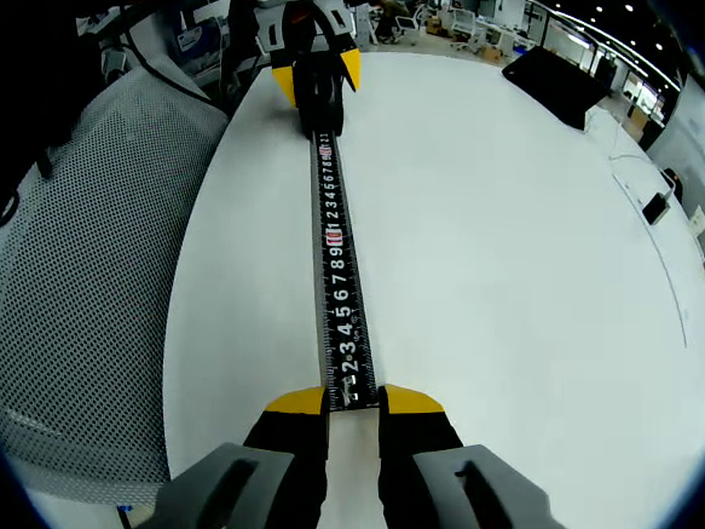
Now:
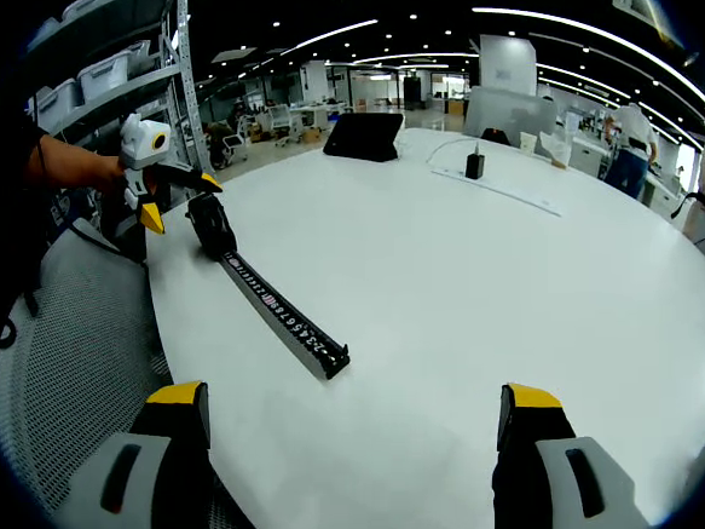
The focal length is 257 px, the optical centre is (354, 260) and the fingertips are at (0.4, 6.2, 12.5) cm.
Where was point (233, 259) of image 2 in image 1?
[327, 146]
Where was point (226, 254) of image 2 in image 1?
[322, 136]
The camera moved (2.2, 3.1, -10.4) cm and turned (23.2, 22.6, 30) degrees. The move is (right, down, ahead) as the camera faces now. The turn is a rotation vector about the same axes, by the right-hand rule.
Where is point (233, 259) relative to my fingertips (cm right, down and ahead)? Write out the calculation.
Match in image 1: (327, 146)
Lens distortion: too large to triangulate
Estimated depth ≈ 30.6 cm
Right of the camera ≈ -15.5 cm
Down from the camera ≈ -0.1 cm
From the fingertips = (right, down, depth) − fingertips = (-15.5, -0.1, 30.6) − (0.4, 6.2, 12.5) = (-15.9, -6.3, 18.1) cm
If I closed now, would that point be between the fingertips? no
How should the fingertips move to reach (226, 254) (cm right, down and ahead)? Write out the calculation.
Match in image 1: (322, 136)
Lens distortion: too large to triangulate
Estimated depth ≈ 31.6 cm
Right of the camera ≈ -17.2 cm
Down from the camera ≈ -0.7 cm
From the fingertips = (right, down, depth) − fingertips = (-17.2, -0.7, 31.6) − (0.4, 6.2, 12.5) = (-17.6, -6.9, 19.1) cm
If I closed now, would that point be between the fingertips? no
